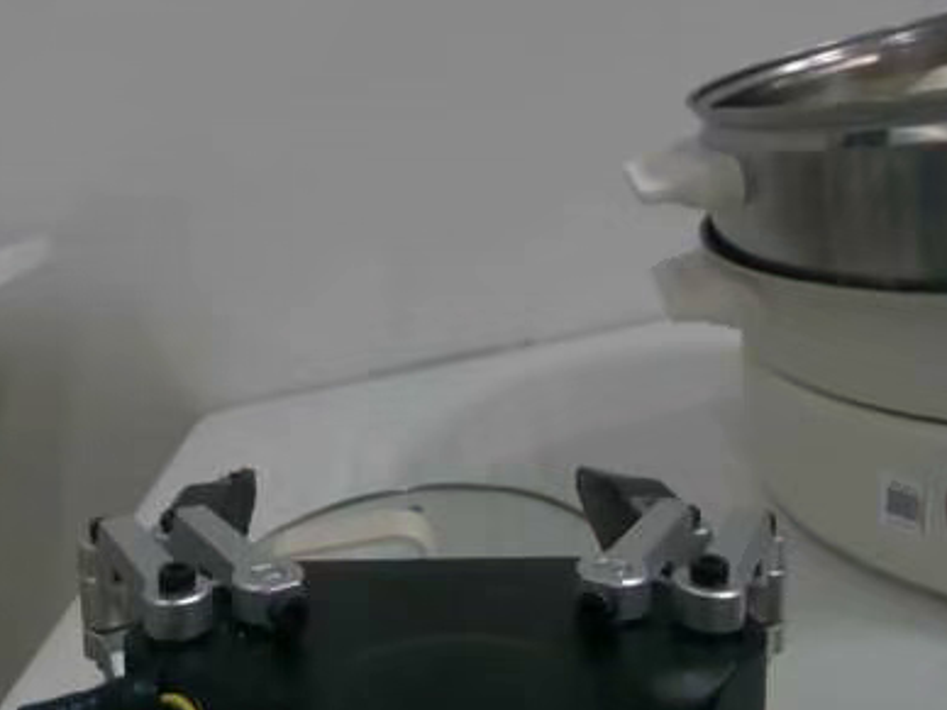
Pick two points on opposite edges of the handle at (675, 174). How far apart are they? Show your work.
Real size: about 5.8 cm
Edges: (626, 174), (743, 174)
Size in pixels = 743 - 626 = 117 px
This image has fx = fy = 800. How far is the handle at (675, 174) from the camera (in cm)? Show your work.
Depth = focal length * real size / size in pixels = 800 * 5.8 / 117 = 39.7 cm
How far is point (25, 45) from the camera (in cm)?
71.8
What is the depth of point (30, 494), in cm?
84.4
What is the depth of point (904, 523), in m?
0.33
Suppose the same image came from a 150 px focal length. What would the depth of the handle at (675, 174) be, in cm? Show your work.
Depth = focal length * real size / size in pixels = 150 * 5.8 / 117 = 7.4 cm
